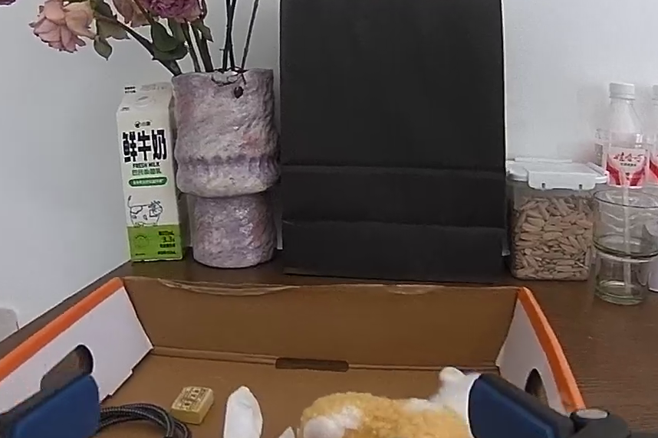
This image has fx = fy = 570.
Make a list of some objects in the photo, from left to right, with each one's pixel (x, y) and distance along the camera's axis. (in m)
1. milk carton: [155, 215]; 0.736 m
2. small yellow box: [193, 403]; 0.385 m
3. stone flower vase: [226, 148]; 0.656 m
4. clear plastic food container: [552, 212]; 0.579 m
5. clear plastic bottle: [621, 147]; 0.589 m

